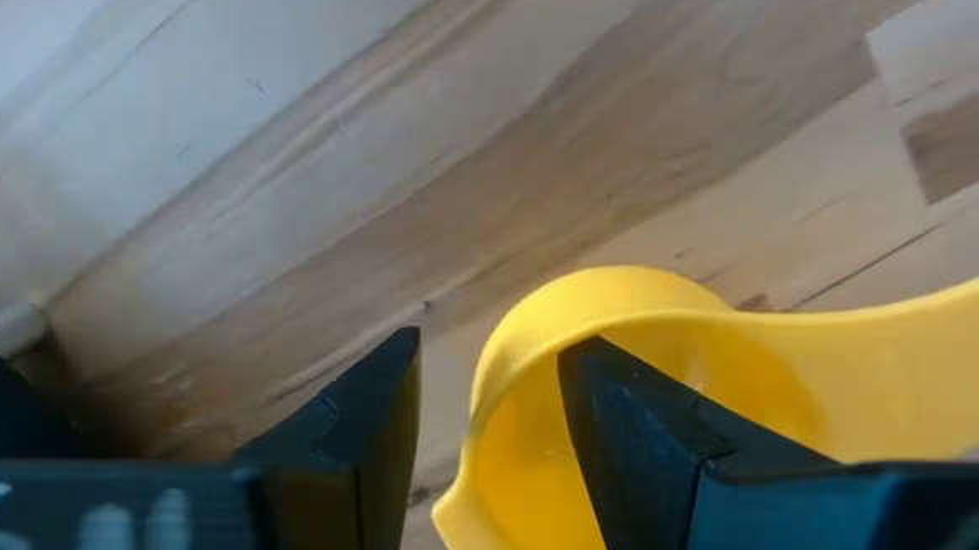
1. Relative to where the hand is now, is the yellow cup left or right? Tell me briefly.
Right for the yellow cup.
